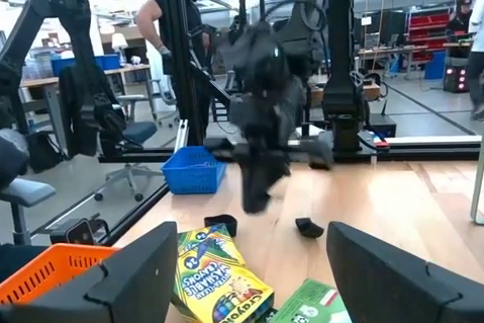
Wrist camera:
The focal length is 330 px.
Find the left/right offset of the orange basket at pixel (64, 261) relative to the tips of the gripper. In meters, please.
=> Roughly 0.19 meters to the left.
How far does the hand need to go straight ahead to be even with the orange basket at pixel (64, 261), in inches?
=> Close to 8 inches.
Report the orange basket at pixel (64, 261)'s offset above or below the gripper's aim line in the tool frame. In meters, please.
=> It's 0.15 meters down in the gripper's frame.
